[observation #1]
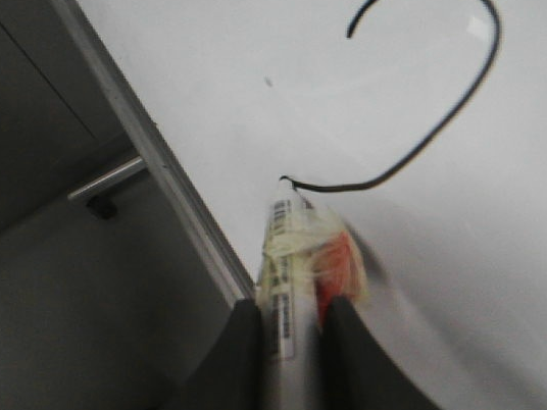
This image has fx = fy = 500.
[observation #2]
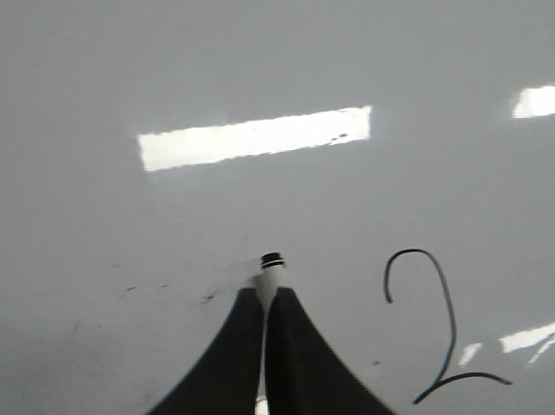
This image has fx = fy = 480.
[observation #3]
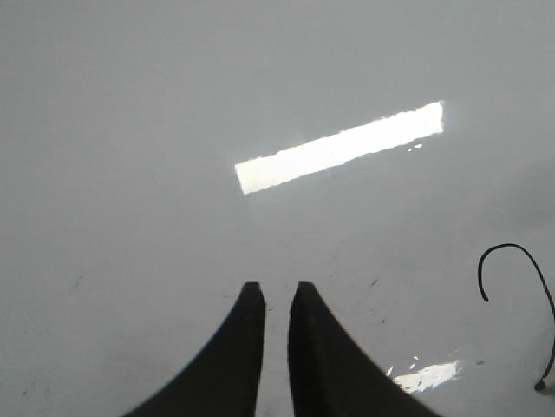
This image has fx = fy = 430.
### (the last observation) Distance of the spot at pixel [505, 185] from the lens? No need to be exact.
The spot at pixel [505, 185] appears at a camera distance of 34 cm.

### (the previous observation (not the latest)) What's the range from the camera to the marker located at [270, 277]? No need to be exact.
Seen from the camera, the marker located at [270, 277] lies at a depth of 32 cm.

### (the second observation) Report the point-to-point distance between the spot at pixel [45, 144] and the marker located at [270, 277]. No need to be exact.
As the crow flies, the spot at pixel [45, 144] to the marker located at [270, 277] is 18 cm.

